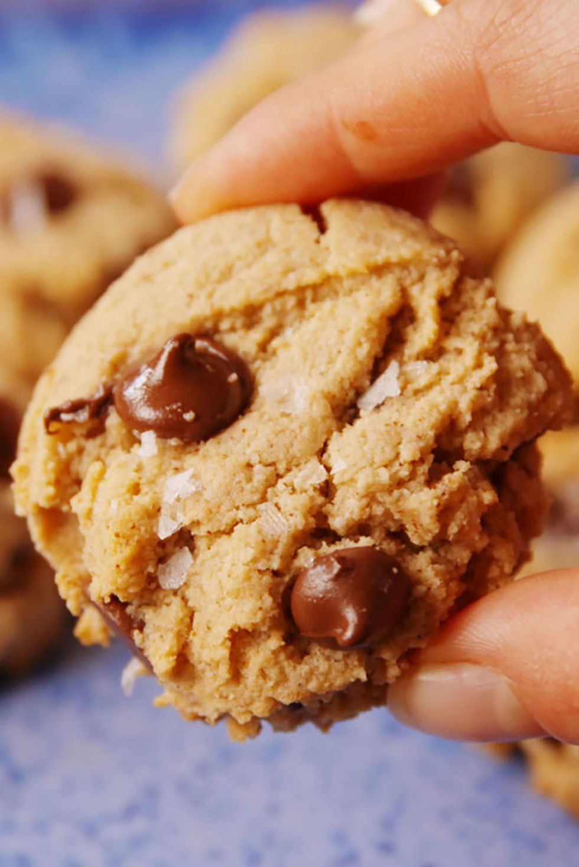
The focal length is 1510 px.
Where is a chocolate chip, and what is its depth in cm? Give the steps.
Location: (184, 389)
Opposite edges: (116, 407), (248, 374)
Apparent size = √((248 − 116)² + (407 − 374)²) = 136 px
Real size ≈ 1.5 cm
Depth = focal length × real size / apparent size = 1510 × 1.5 / 136 = 16.7 cm
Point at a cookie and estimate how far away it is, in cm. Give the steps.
Location: (290, 455)
Opposite edges: (83, 624), (490, 290)
Apparent size = √((490 − 83)² + (624 − 290)²) = 527 px
Real size ≈ 5.9 cm
Depth = focal length × real size / apparent size = 1510 × 5.9 / 527 = 16.9 cm
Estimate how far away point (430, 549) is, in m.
0.17
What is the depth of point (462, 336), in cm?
17.3
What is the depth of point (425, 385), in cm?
16.9
